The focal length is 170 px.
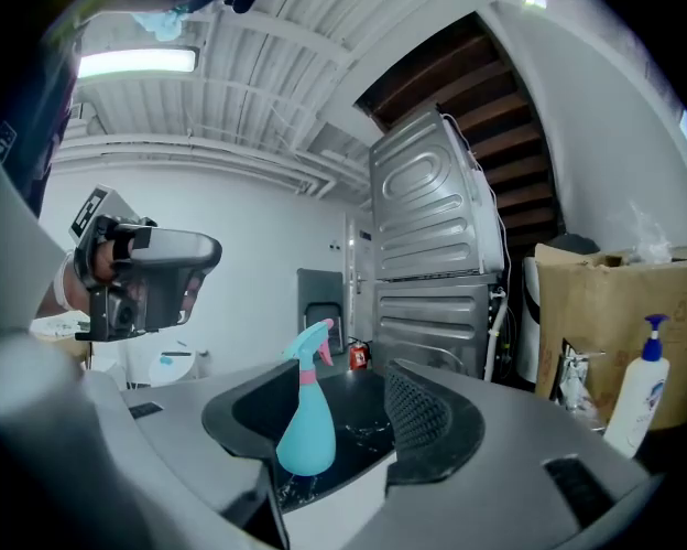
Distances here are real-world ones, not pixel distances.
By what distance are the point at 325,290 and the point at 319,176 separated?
1.377 m

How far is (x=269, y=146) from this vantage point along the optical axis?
1.624 meters

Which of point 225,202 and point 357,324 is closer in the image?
point 225,202

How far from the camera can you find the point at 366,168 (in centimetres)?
182.2

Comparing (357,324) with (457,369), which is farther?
(357,324)

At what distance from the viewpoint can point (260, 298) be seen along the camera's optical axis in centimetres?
170.3

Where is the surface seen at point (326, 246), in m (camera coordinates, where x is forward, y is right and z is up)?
(2.272, -0.236, 0.395)

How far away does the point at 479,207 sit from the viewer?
477mm

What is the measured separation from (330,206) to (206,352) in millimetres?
2402

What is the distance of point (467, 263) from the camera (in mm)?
485

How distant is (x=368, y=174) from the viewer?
6.282ft

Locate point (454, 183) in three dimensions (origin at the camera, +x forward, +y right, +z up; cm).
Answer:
(51.6, 41.6, 34.8)

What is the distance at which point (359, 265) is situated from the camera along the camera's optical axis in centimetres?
252.8

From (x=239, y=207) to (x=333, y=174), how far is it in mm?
1196

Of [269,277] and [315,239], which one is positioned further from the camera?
[315,239]

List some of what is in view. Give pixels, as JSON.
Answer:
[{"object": "spray bottle", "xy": [302, 433]}]

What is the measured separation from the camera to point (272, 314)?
5.749ft

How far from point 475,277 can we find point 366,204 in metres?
2.508
